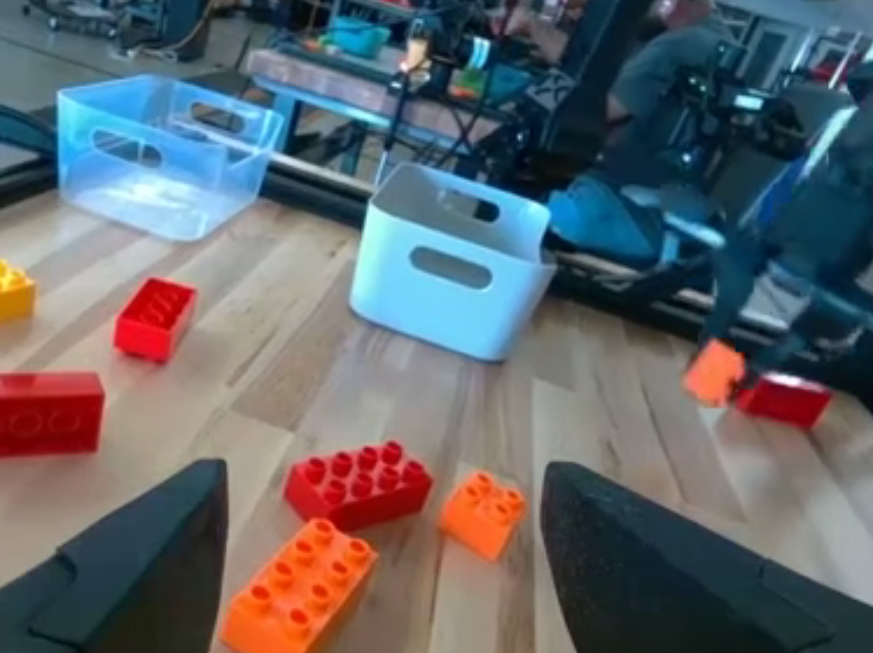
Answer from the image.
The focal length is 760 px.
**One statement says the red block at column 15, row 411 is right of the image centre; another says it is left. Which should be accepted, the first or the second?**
The second

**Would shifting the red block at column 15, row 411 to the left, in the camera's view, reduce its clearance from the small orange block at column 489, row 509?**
No

